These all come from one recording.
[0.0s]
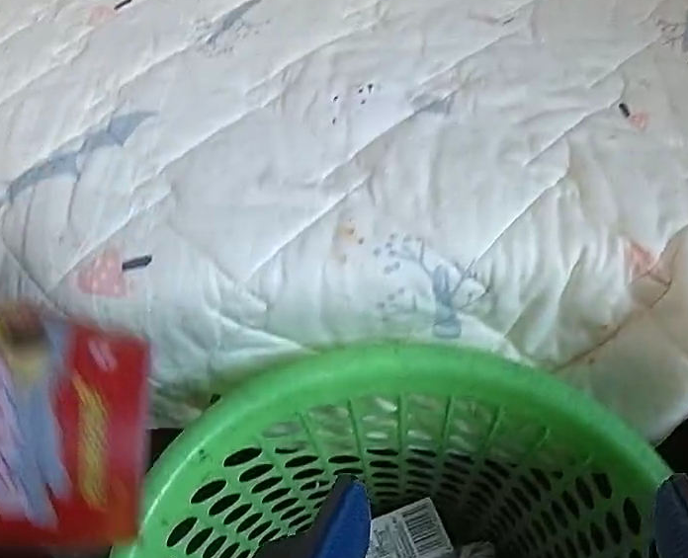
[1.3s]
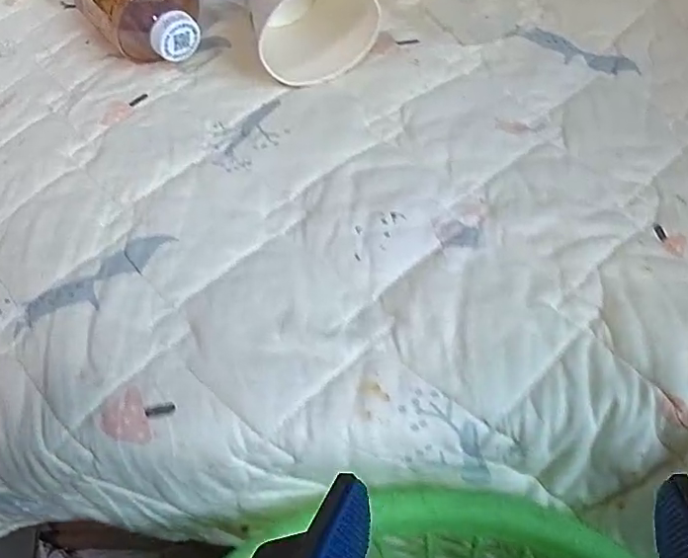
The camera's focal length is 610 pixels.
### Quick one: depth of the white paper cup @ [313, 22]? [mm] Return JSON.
{"value_mm": 368}

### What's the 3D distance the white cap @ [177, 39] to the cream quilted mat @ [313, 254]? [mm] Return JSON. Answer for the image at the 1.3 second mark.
{"value_mm": 186}

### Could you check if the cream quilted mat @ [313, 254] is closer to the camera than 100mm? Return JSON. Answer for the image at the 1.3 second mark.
{"value": false}

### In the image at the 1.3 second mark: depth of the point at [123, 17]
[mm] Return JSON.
{"value_mm": 361}

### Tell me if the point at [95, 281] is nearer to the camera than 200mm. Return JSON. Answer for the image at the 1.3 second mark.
{"value": false}

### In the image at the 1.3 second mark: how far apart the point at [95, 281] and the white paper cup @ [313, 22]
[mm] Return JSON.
{"value_mm": 205}

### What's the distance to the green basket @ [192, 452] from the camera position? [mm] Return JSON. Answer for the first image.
{"value_mm": 250}

